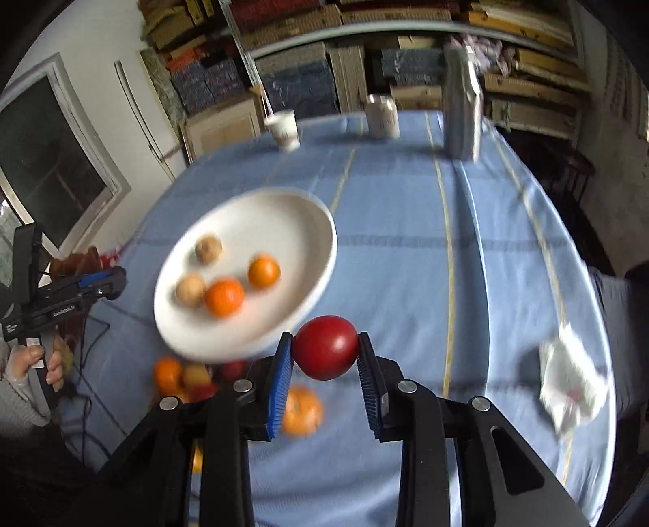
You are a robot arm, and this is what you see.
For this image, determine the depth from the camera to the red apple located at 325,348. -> About 4.3 inches from the camera.
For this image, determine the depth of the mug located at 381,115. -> About 16.2 inches from the camera.
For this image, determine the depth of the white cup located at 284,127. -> About 19.2 inches from the camera.
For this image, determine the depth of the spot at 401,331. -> About 8.8 inches from the camera.
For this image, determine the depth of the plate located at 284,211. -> About 13.6 inches from the camera.
